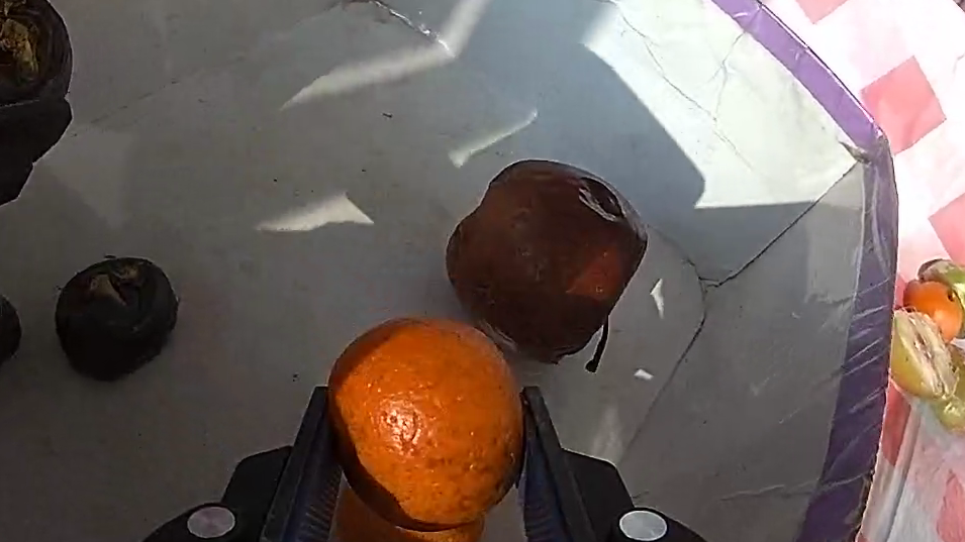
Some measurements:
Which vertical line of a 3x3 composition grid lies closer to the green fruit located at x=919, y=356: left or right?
Right
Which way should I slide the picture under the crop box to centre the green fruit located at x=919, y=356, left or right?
Left
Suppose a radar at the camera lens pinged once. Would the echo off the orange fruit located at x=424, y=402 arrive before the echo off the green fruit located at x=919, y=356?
Yes
